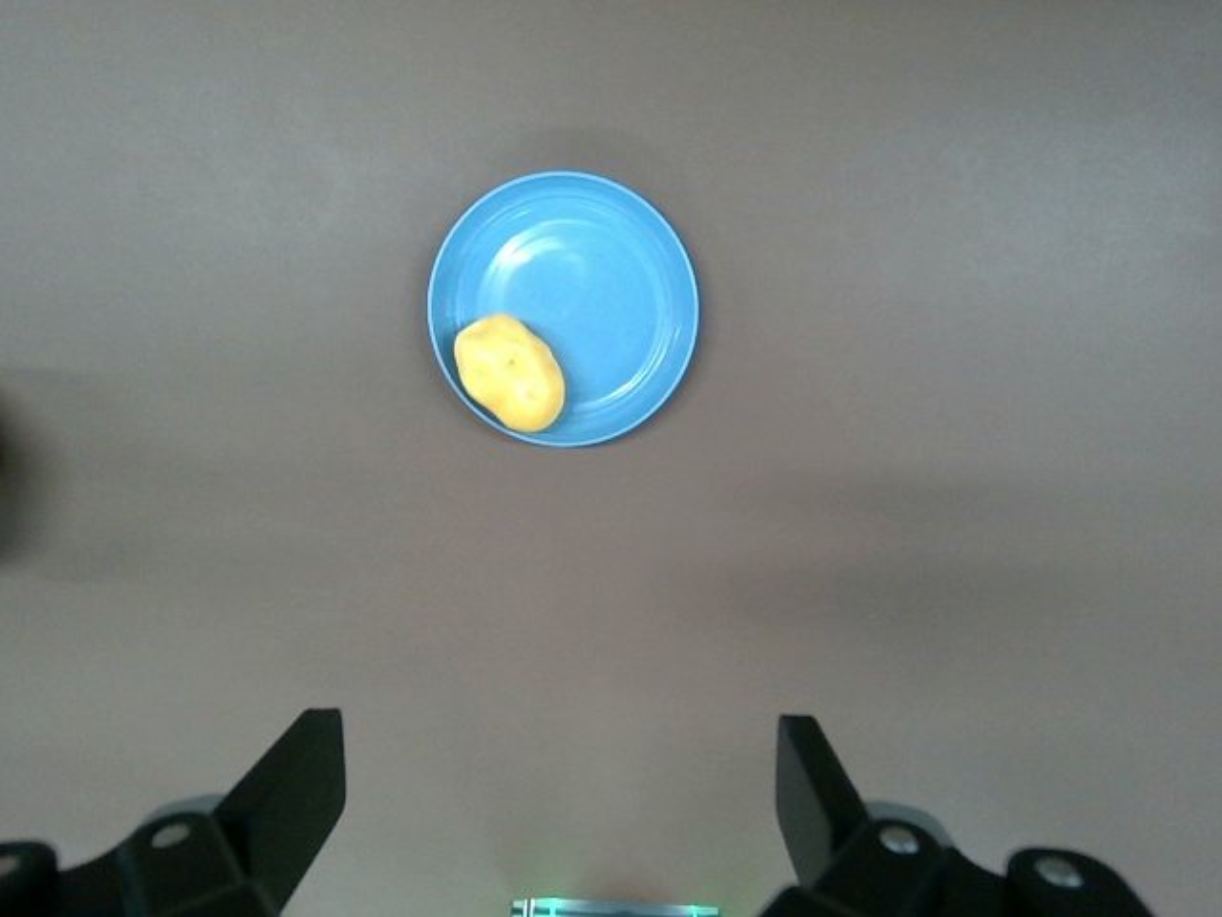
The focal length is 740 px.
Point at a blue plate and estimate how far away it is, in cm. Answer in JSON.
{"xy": [569, 253], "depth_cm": 55.5}
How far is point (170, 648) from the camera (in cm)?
62.6
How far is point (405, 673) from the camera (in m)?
0.633
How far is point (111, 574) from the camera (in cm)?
61.1
